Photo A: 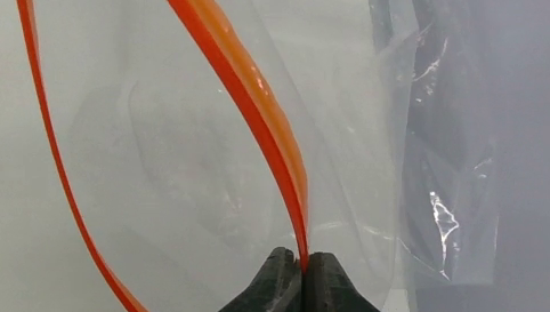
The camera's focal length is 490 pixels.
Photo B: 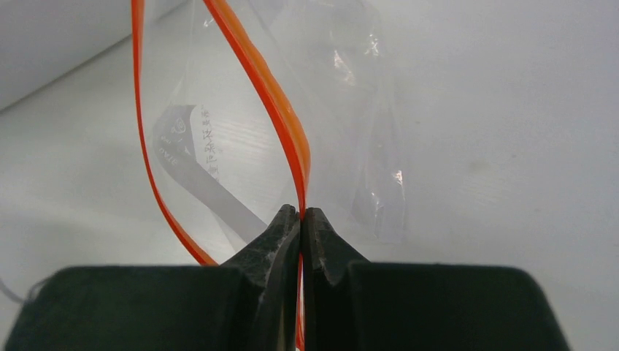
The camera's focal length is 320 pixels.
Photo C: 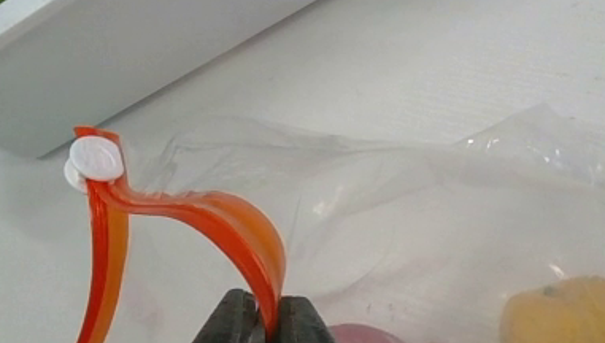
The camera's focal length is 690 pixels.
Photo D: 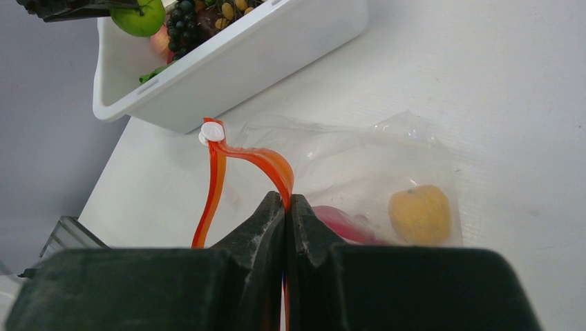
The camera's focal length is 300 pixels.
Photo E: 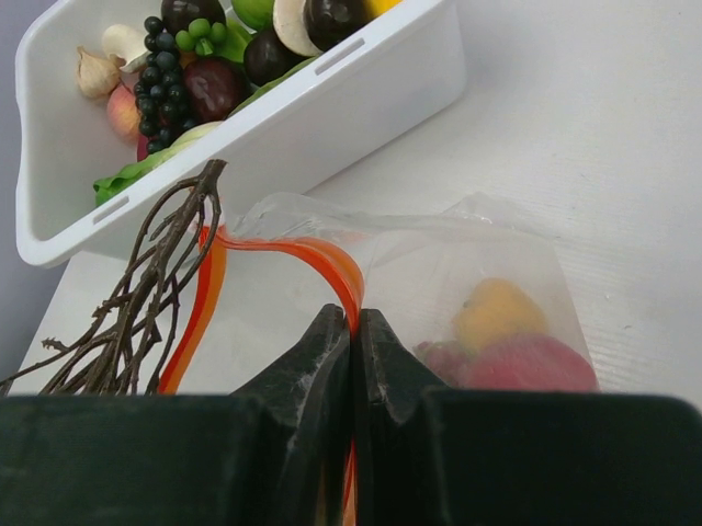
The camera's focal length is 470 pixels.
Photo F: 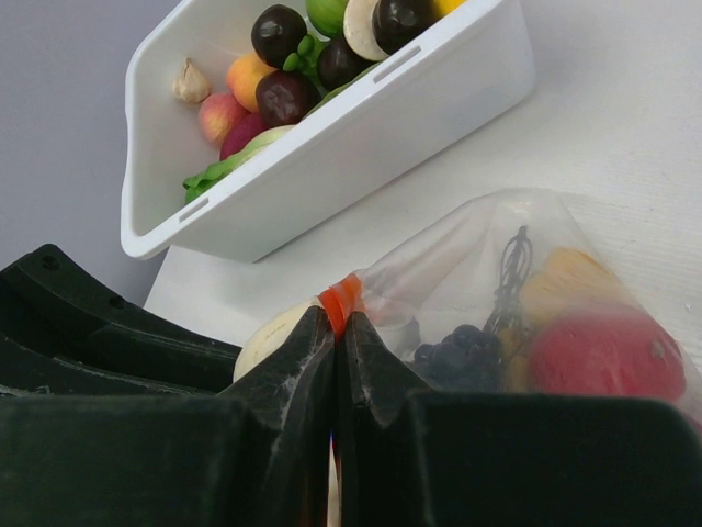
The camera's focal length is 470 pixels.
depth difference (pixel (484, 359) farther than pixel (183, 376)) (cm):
15.2
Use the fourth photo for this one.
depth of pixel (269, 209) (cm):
12.2
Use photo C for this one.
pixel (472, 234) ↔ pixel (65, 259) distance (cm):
28.8
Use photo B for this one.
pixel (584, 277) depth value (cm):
30.9
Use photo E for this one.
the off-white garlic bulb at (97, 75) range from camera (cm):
53.0
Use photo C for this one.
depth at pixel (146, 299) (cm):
44.3
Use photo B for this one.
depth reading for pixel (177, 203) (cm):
34.9
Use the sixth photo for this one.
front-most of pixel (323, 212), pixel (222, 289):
pixel (323, 212)
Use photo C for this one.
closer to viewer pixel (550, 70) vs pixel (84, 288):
pixel (550, 70)
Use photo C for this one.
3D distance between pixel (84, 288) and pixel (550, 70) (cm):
33.0
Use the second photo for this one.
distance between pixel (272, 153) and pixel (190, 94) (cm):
11.5
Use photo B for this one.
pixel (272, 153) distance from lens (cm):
34.1
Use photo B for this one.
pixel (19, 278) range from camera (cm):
36.5
